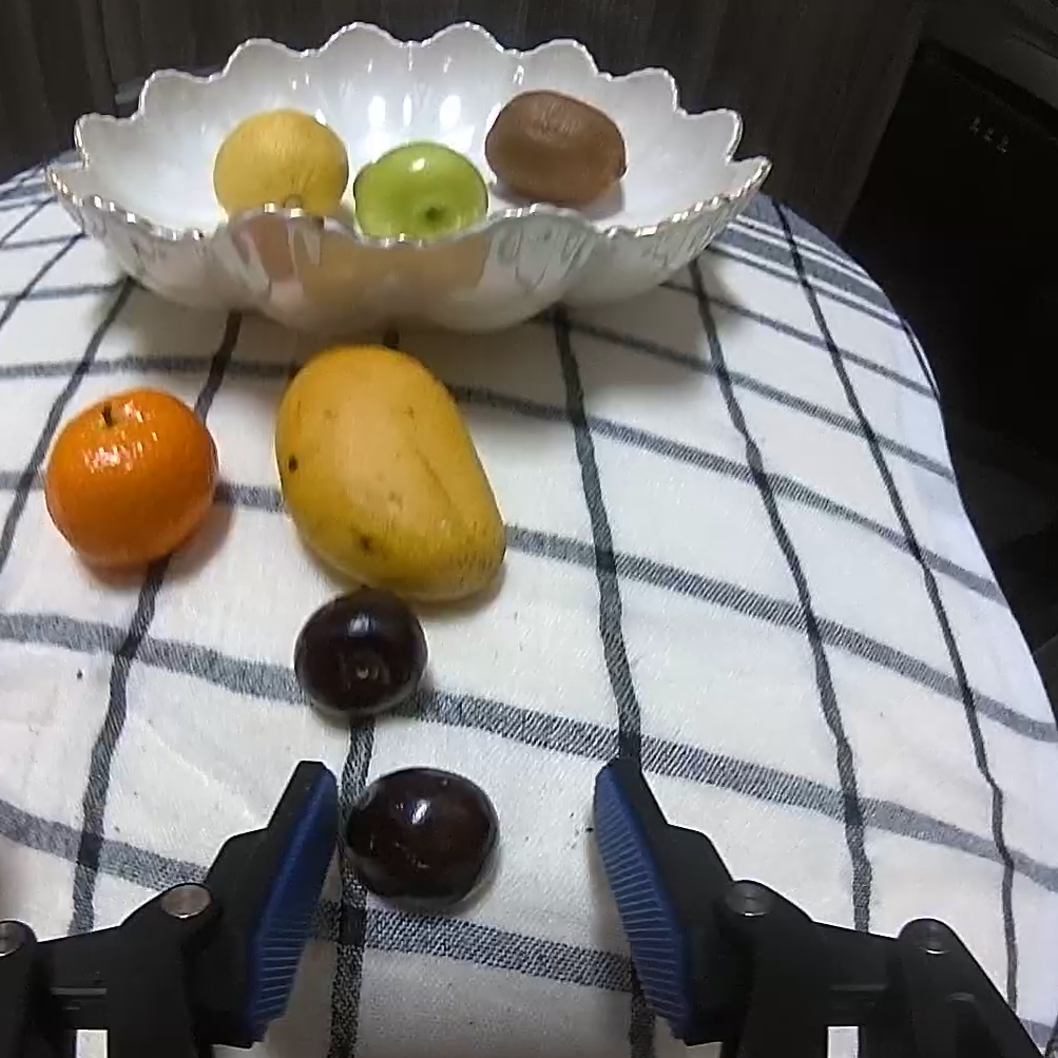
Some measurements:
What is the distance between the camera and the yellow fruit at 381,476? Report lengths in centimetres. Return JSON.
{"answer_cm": 13.9}
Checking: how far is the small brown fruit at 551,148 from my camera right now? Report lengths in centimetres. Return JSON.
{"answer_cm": 22.0}
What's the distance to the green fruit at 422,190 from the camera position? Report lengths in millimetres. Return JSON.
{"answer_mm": 190}
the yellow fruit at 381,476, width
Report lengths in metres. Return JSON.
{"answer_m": 0.045}
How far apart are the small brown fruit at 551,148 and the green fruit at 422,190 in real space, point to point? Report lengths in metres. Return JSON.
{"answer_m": 0.076}
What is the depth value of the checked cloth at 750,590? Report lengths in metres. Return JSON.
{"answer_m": 0.166}
